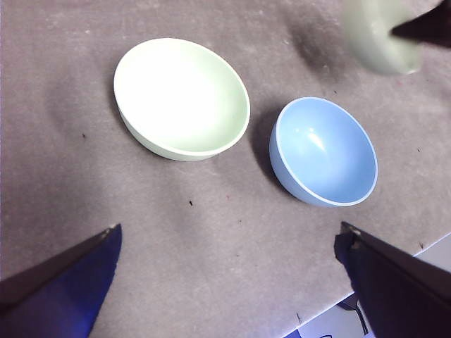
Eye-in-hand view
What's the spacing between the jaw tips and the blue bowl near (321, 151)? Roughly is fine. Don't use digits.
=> Thirteen inches.
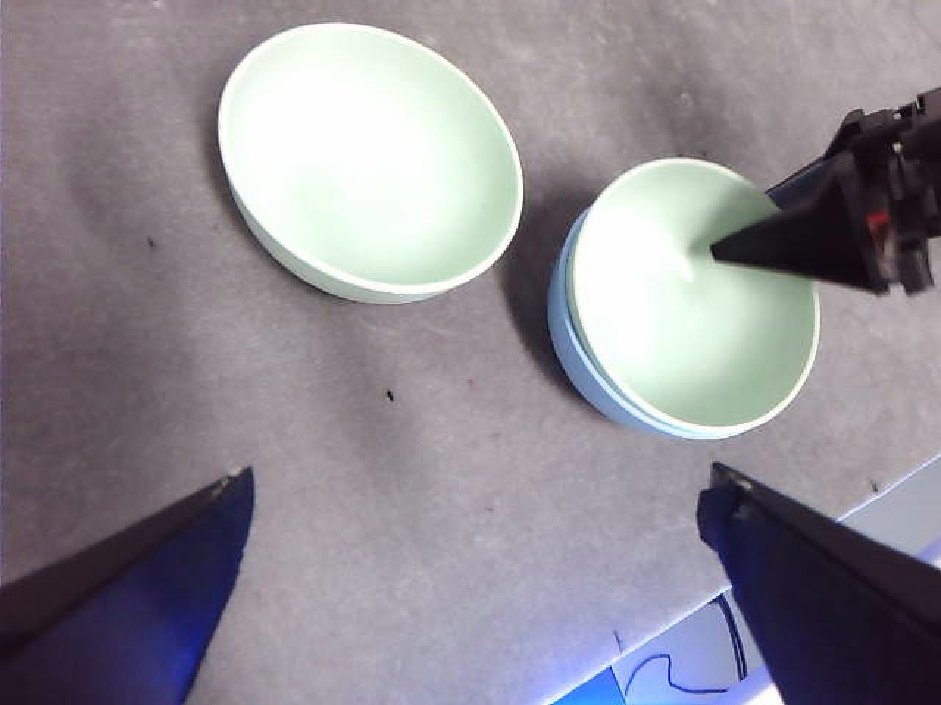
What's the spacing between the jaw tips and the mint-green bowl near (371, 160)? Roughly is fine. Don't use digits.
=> Eleven inches.
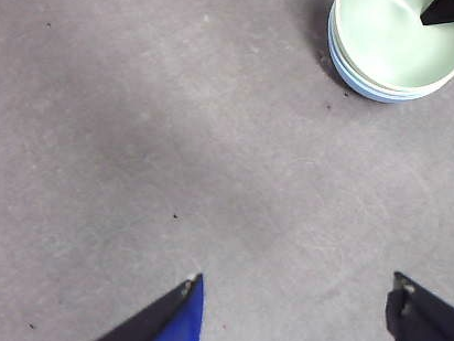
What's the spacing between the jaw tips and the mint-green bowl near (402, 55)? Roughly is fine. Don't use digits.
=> Seventeen inches.
